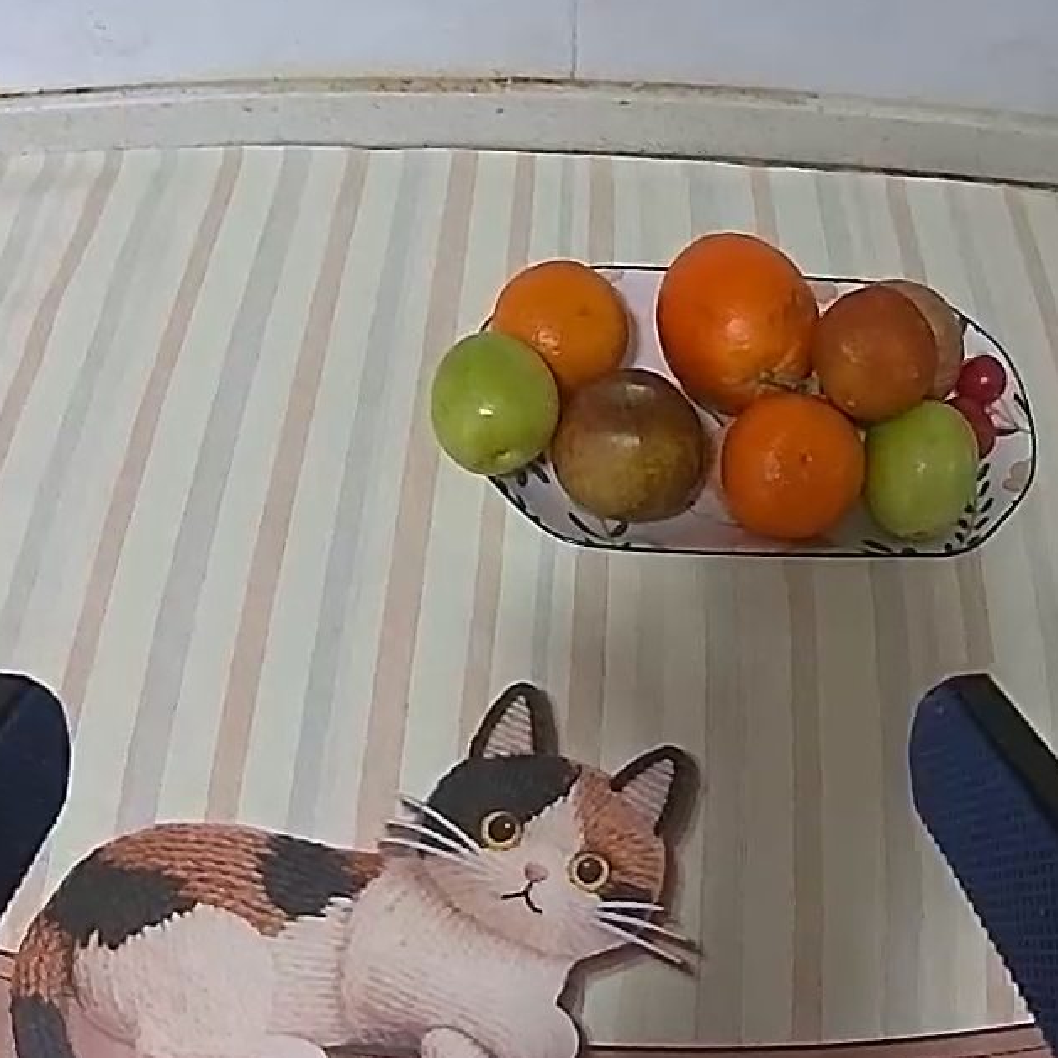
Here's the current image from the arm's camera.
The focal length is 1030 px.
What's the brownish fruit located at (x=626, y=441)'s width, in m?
0.064 m
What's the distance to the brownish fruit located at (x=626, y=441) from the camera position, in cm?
41.3 cm
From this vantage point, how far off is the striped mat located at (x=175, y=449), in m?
0.490 m
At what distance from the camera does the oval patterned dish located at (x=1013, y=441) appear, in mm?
448 mm
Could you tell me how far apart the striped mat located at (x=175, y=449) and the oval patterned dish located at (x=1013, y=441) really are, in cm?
40.7 cm
